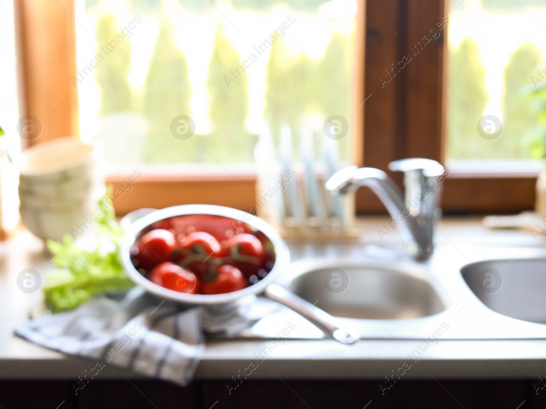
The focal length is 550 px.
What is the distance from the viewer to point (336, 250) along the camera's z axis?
1149 mm

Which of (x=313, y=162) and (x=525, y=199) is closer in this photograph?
(x=313, y=162)

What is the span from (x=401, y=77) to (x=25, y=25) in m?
0.90

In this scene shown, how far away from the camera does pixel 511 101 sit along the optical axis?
1390mm

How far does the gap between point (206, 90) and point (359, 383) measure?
0.87 m

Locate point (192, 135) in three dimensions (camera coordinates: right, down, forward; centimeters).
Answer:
(-20, -17, 138)

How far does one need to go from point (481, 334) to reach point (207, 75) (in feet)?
2.92

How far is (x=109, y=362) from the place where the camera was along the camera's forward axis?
681mm

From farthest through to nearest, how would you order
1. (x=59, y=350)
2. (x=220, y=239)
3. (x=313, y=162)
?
(x=313, y=162)
(x=220, y=239)
(x=59, y=350)

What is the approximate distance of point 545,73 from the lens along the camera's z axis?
4.47 feet

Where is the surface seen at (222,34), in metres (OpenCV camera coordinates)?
(-0.12, -0.41, 1.33)

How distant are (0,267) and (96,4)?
67 cm

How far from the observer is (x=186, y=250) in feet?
2.87

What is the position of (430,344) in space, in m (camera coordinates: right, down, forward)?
(0.21, 0.18, 0.73)

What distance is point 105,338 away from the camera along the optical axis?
726mm

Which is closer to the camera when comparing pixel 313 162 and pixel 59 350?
pixel 59 350

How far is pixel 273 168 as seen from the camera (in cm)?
117

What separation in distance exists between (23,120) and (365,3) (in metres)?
0.86

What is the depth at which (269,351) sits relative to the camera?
0.71m

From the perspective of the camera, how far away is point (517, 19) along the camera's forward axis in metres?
1.34

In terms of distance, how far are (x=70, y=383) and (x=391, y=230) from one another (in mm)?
823

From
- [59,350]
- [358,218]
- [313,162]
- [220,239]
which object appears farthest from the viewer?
[358,218]

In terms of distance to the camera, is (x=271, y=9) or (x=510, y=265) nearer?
(x=510, y=265)
